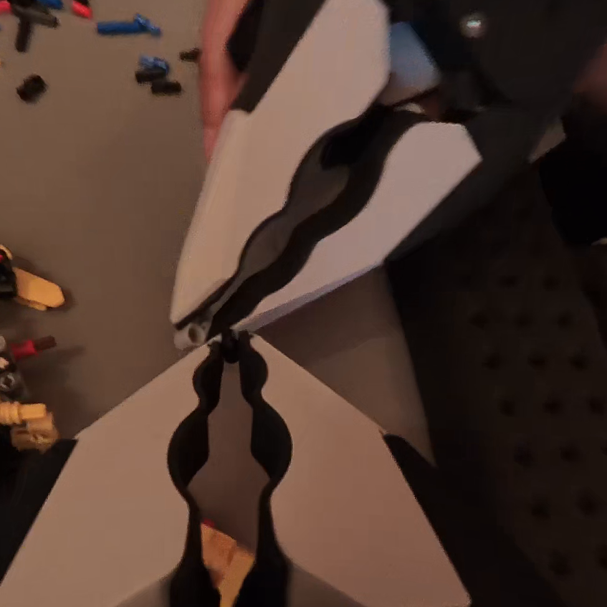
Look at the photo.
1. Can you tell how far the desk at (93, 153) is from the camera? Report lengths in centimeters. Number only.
26.0
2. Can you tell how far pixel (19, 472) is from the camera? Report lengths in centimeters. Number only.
16.8
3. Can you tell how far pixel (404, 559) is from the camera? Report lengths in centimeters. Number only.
7.0
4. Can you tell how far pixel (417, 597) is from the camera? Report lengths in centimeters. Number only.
6.4
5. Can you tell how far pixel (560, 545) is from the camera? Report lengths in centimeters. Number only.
20.0
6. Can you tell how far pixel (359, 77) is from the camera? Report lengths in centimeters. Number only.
14.8
